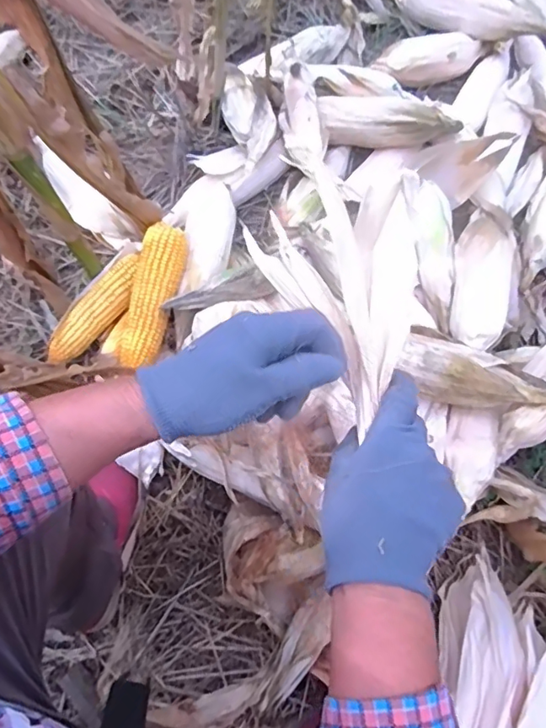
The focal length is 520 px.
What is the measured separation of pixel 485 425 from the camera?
678mm

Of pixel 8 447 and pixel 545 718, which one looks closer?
pixel 8 447

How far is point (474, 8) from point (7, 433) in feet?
3.399

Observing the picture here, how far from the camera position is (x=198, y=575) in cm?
71.6

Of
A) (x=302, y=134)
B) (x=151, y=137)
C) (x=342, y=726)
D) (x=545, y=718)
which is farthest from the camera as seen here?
(x=151, y=137)

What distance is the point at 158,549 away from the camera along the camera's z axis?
70.2 cm

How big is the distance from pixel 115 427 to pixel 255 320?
0.106 m

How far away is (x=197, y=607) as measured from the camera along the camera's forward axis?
0.713 meters

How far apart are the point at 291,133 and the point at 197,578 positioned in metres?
0.685

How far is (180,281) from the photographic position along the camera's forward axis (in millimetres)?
740

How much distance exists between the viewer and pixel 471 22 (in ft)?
2.948

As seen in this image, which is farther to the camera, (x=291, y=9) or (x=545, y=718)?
(x=291, y=9)

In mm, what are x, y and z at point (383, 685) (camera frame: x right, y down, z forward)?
(58, 168, 271)

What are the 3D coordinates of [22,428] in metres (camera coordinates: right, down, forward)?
(-0.141, 0.036, 0.292)

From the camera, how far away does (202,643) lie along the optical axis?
709mm

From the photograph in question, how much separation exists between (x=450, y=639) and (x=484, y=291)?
1.527ft

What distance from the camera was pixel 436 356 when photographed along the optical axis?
659mm

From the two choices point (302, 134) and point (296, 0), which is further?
point (296, 0)

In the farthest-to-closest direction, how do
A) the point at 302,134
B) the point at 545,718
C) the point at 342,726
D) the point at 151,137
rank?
the point at 151,137, the point at 302,134, the point at 545,718, the point at 342,726

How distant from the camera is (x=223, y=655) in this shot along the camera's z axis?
0.706 meters

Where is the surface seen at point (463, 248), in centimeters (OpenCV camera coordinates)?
(27.9, -16.8, 75.8)

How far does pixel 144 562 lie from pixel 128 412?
0.486m

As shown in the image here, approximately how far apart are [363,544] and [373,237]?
0.688 ft
